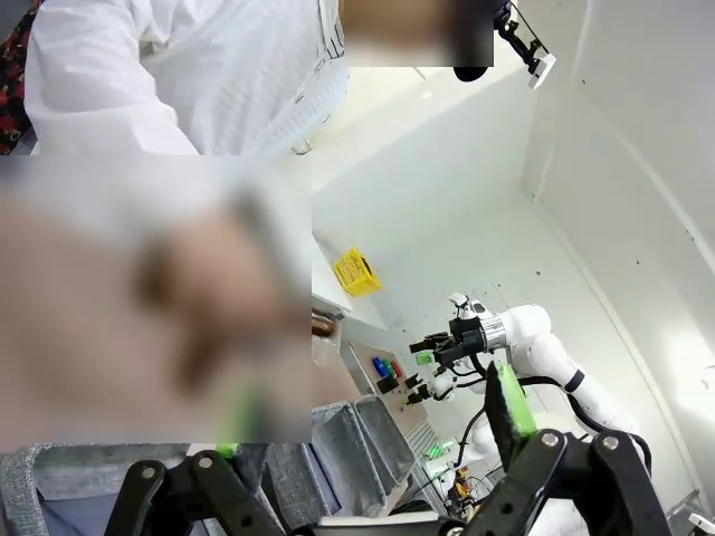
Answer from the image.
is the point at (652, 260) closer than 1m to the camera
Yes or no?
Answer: No.
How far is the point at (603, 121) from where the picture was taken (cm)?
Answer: 187.4
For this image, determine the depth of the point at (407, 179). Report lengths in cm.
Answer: 246.4
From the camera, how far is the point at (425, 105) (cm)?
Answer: 202.3
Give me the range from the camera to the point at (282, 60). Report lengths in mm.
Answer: 509
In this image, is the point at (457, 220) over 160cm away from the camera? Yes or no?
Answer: Yes.
